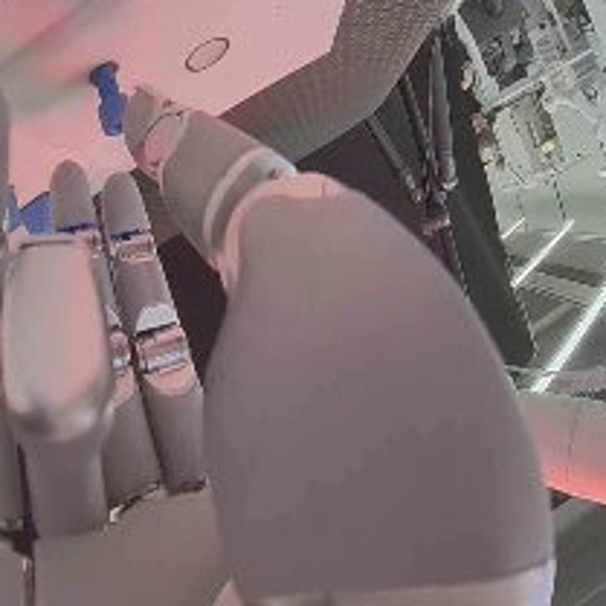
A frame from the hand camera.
Roughly how far is the small blue peg seen at (108, 97) from the spot at pixel (532, 30) in the actual scene in inches? Round it. Say it as you would aloud.
one hundred forty inches

I want the one farther from the camera, the small blue peg seen at (108, 97) or the spot at pixel (291, 120).
the spot at pixel (291, 120)

Range to the spot at pixel (369, 100) in inches? Round it. Say it as you would aloud.
nineteen inches

Say whether the spot at pixel (430, 102) is located less than 10 inches from the camera that shot this.
no

